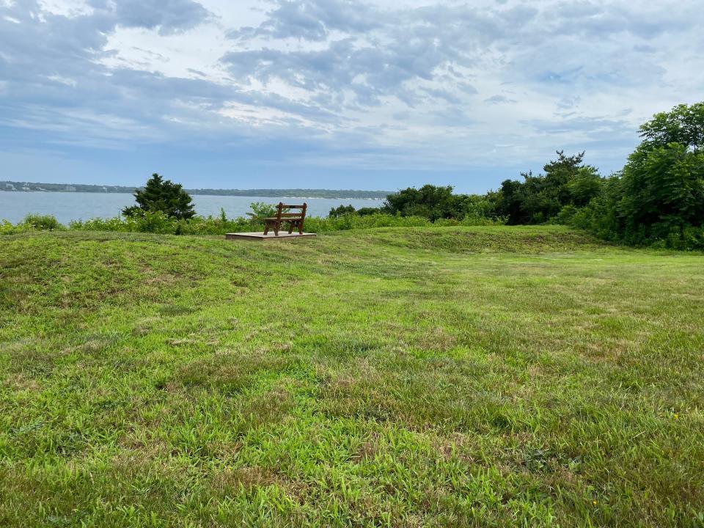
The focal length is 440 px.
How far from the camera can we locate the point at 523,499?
207 centimetres

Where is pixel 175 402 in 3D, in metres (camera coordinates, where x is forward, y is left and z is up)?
(3.15, 1.25, -0.98)

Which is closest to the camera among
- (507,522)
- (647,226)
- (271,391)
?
(507,522)

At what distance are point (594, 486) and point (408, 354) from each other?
215cm

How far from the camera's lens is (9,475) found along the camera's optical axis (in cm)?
230

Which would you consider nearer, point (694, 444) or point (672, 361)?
point (694, 444)

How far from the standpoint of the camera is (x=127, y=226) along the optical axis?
15.1m

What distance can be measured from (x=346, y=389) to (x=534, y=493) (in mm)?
1525

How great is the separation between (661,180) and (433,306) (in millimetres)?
18682

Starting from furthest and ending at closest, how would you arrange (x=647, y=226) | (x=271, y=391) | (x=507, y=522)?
(x=647, y=226) > (x=271, y=391) > (x=507, y=522)

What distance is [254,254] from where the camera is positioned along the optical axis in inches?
408

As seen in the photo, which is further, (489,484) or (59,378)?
(59,378)

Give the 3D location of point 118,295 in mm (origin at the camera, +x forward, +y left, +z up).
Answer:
(6688, 3522, -470)

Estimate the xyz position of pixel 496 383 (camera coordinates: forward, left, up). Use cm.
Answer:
(340, -110, -92)

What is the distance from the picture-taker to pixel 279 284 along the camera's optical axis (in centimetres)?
820

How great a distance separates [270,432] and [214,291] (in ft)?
16.2

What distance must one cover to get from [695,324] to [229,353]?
521cm

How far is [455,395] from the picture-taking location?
319 centimetres

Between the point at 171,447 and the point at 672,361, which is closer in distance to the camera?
the point at 171,447

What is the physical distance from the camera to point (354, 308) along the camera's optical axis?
20.4 ft

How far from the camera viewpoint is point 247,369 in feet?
12.3

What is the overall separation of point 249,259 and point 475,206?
27253 mm

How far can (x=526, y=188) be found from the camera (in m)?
30.8
